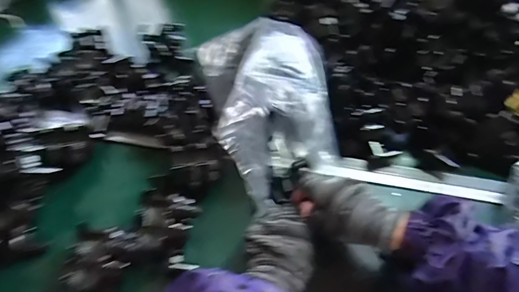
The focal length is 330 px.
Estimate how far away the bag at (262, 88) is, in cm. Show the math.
Edges: (217, 36), (261, 215)
Physical size ~ 25.0 cm
Size in the image = sqrt((261 - 217)**2 + (215 - 36)**2) = 184 px
Distance from the camera = focal length * physical size / size in the image = 330 * 25.0 / 184 = 44.8 cm
